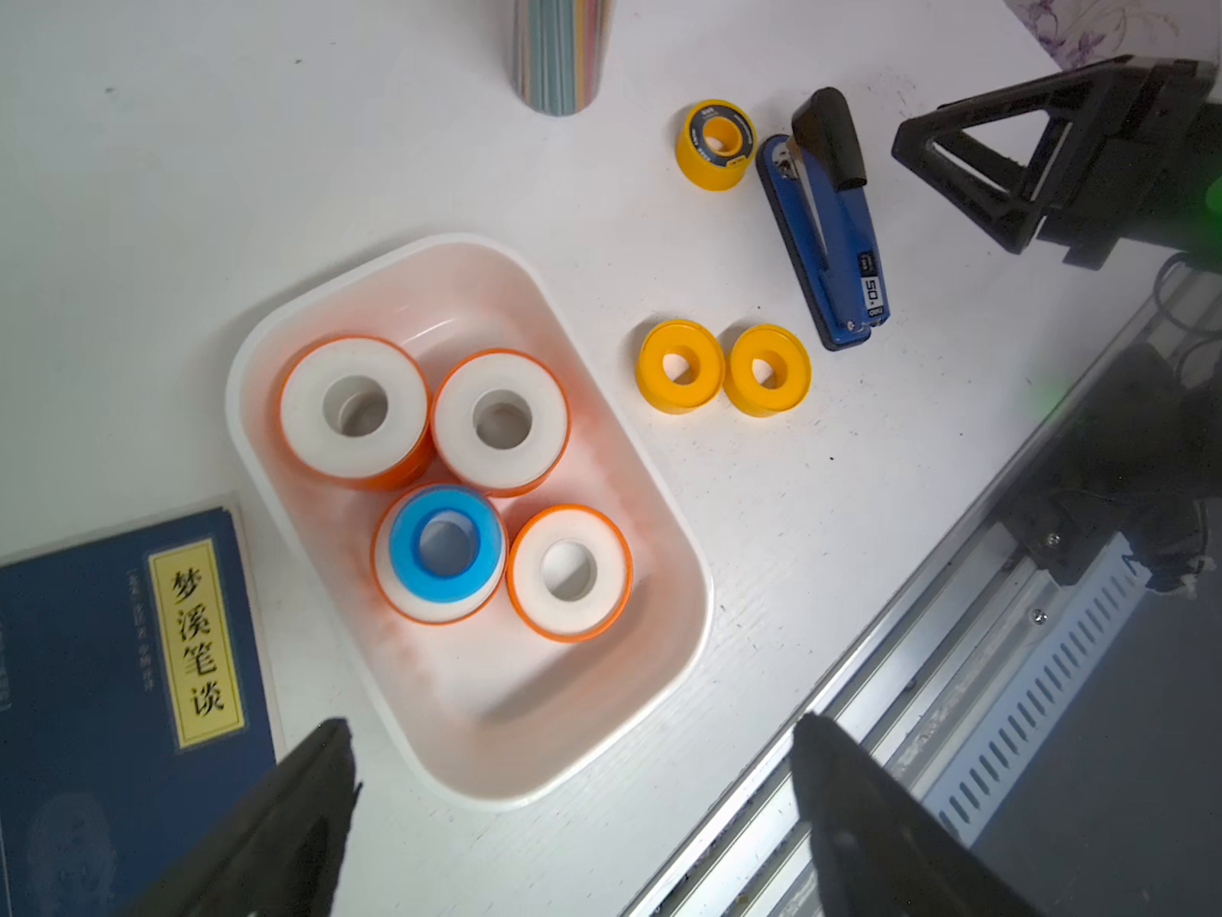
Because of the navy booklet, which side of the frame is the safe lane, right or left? right
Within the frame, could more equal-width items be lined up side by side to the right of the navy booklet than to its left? yes
